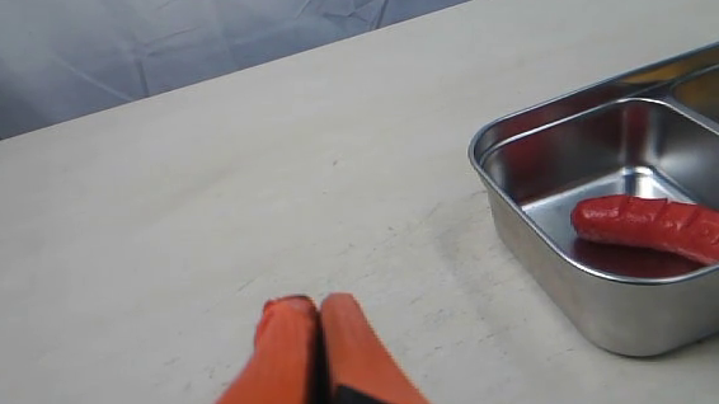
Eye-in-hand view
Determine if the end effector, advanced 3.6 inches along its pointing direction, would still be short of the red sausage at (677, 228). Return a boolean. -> true
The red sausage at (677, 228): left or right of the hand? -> right
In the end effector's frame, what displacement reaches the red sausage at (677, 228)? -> right by 7.4 inches, down by 2.6 inches, forward by 7.7 inches
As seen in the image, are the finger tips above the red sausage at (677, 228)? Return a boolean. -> false
